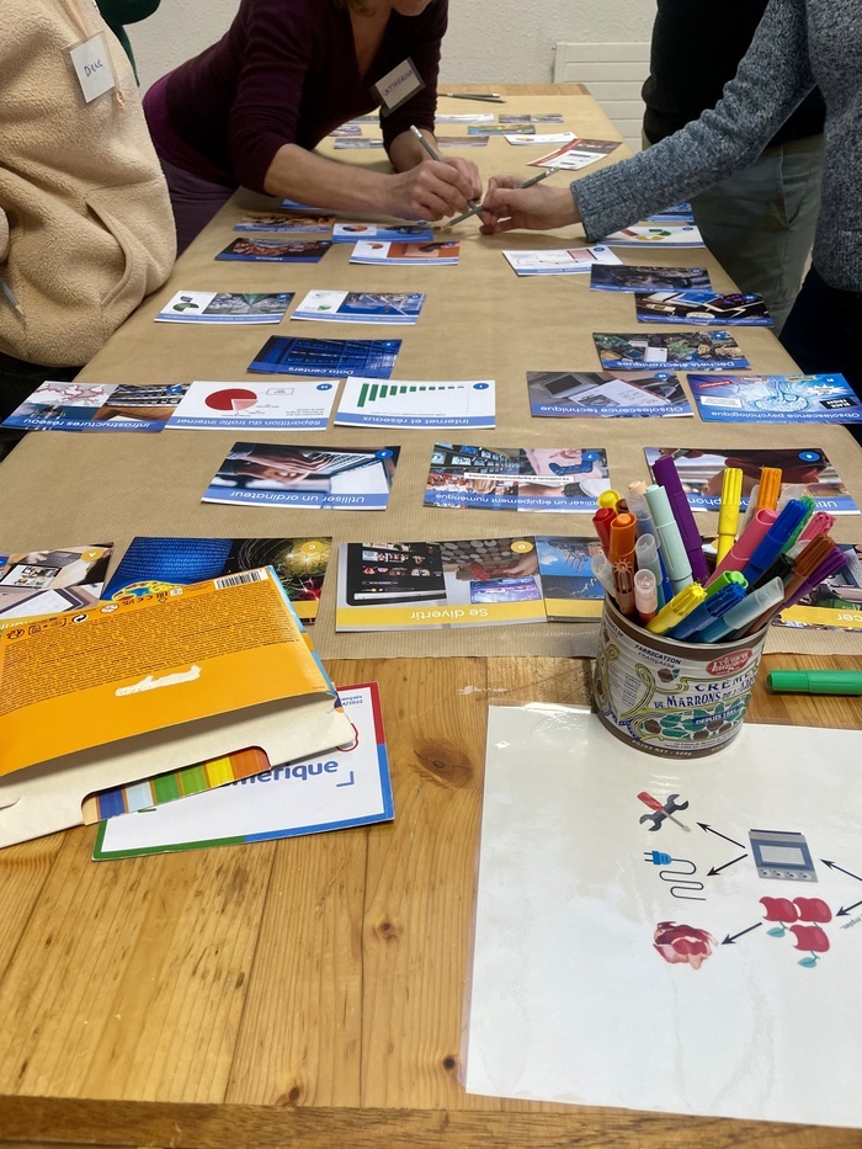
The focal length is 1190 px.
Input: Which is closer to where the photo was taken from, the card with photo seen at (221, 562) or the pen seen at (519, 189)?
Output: the card with photo
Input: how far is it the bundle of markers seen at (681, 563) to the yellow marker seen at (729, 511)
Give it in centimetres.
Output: 6.6 cm
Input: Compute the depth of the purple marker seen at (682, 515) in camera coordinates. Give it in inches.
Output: 28.4 in
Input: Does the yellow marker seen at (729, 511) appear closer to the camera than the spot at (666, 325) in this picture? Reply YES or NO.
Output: YES
